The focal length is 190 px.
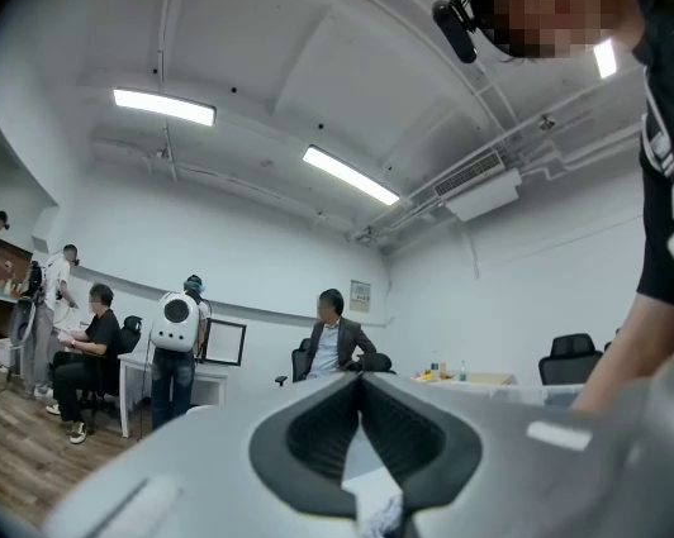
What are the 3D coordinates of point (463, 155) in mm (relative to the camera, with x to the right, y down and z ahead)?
(1633, -1542, 2015)

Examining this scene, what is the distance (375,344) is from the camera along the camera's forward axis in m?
3.236

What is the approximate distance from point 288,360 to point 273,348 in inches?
11.00

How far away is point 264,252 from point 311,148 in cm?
162.3

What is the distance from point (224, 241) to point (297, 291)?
1263 millimetres

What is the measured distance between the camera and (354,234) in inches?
132.18

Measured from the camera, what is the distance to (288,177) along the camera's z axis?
265.0cm

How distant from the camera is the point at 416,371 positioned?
2587mm

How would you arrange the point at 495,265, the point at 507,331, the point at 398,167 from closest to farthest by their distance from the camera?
1. the point at 507,331
2. the point at 495,265
3. the point at 398,167

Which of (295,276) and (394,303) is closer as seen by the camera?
(295,276)

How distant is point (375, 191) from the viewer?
6.929 feet

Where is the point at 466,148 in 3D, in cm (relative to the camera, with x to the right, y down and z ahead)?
(163.6, -158.6, 191.9)

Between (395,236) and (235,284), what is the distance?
2.915 m

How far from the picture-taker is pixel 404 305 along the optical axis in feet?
10.423

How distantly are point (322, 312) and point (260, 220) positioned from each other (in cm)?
195.8

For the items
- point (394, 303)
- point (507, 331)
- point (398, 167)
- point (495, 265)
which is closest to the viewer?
point (507, 331)

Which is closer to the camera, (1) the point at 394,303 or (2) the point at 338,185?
(2) the point at 338,185

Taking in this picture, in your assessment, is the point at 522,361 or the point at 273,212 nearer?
the point at 522,361

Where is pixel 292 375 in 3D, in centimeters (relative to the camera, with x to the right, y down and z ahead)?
(-67.1, 153.0, 252.0)

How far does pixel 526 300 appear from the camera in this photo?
1574 mm

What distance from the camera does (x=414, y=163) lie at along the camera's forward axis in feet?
7.600

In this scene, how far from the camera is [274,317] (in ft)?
8.632

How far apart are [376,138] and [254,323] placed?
2.881m
